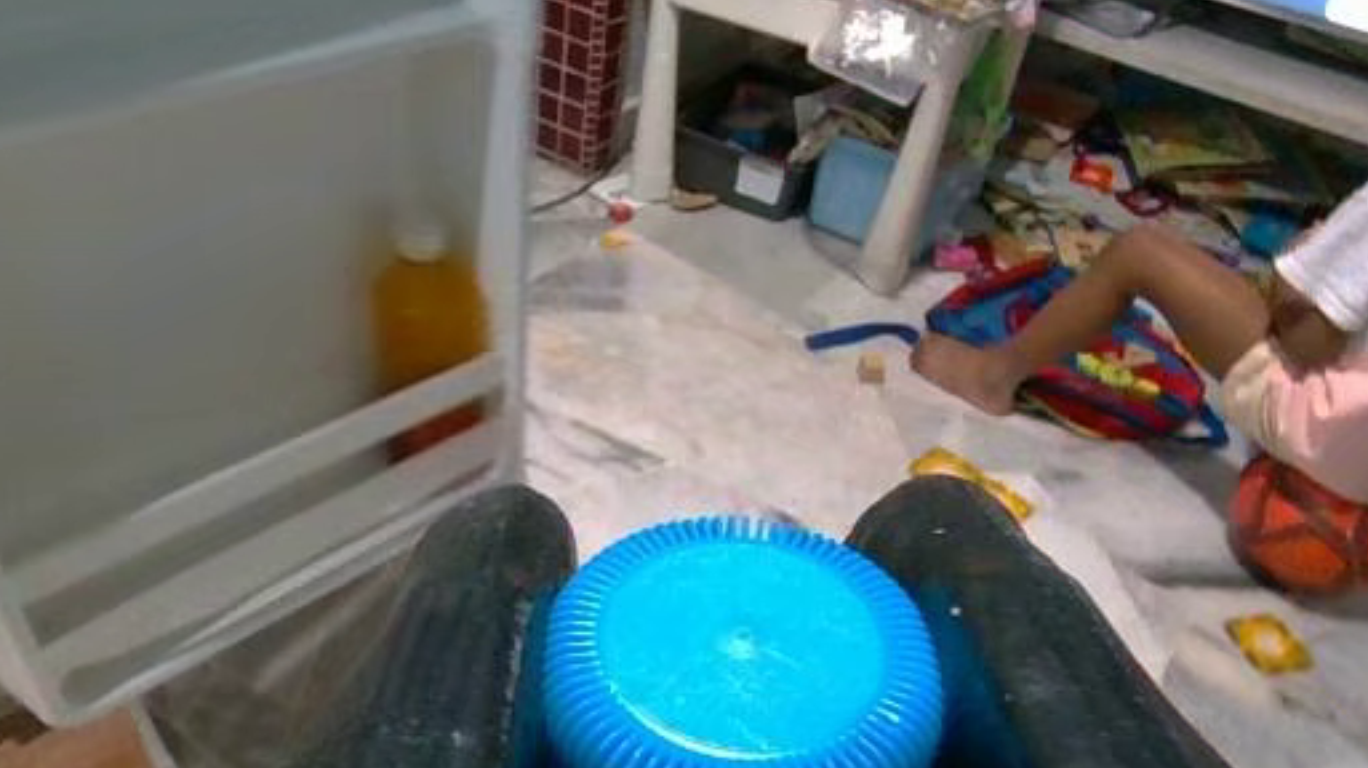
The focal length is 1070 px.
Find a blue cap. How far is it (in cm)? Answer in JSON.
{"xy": [745, 705], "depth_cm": 7.0}
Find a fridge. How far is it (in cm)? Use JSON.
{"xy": [129, 94], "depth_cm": 44.9}
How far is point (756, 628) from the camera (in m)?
0.08
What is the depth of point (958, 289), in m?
1.54
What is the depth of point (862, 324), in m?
1.52
